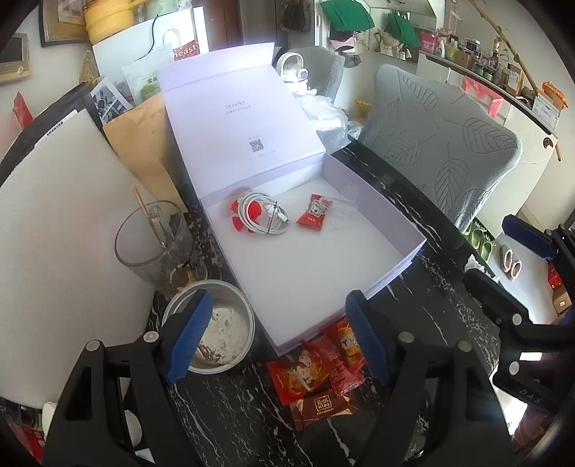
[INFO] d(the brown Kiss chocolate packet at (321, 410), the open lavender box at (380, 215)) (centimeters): 26.5
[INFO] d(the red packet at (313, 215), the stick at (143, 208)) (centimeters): 23.3
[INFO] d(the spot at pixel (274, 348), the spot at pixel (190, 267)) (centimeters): 12.9
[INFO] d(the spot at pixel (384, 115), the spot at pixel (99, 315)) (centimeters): 71.6
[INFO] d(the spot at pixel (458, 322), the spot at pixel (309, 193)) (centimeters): 31.8
